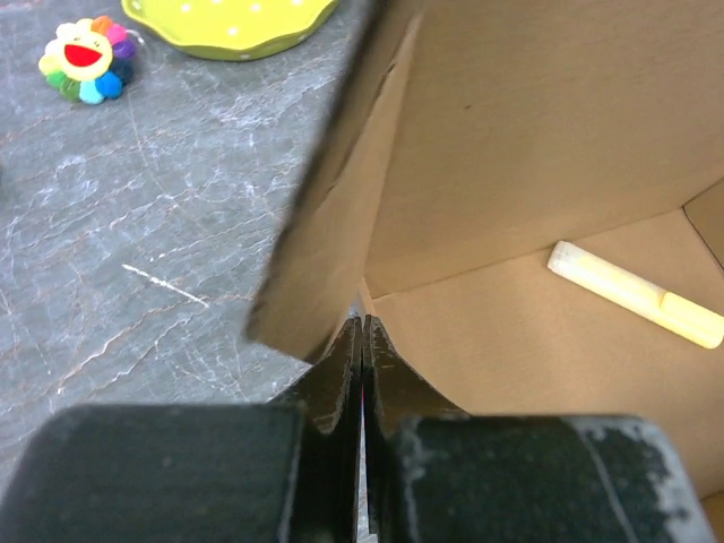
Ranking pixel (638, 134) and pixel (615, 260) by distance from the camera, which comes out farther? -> pixel (615, 260)
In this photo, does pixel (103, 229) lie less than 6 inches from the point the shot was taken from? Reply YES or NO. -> NO.
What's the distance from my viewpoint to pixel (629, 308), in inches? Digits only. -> 11.4
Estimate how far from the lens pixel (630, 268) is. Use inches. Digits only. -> 12.1
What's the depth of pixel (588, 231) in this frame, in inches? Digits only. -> 12.0
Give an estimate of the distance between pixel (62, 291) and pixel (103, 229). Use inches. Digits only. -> 1.9
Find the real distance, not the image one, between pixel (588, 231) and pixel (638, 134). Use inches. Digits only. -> 4.5
